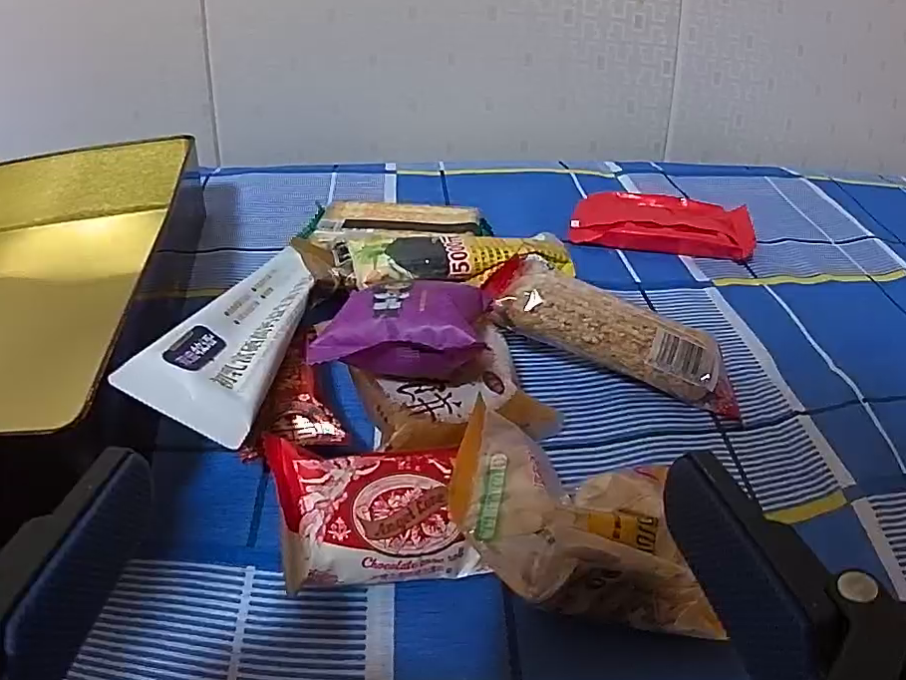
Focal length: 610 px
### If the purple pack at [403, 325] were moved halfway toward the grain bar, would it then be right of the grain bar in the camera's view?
No

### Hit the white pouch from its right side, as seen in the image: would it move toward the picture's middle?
No

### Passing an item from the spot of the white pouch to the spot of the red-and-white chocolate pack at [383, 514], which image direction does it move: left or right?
Right

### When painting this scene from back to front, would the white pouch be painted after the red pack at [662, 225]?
Yes

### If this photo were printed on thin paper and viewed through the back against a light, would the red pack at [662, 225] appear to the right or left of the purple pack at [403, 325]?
Left

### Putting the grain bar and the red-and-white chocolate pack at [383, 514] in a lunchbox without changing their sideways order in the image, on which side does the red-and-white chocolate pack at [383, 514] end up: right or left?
Left

